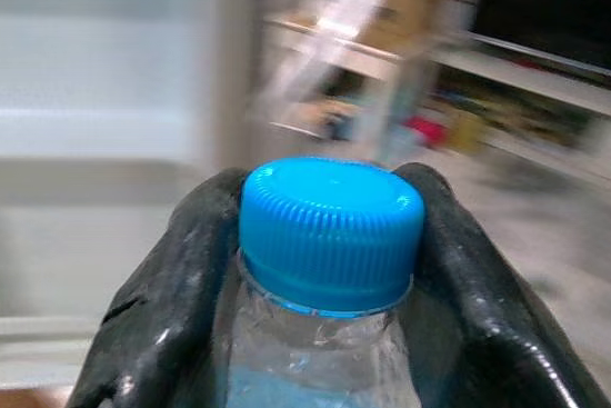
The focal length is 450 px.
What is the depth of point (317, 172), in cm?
7.7
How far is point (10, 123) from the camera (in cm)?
43.3
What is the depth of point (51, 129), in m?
0.44
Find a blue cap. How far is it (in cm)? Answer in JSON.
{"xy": [331, 228], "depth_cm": 6.5}
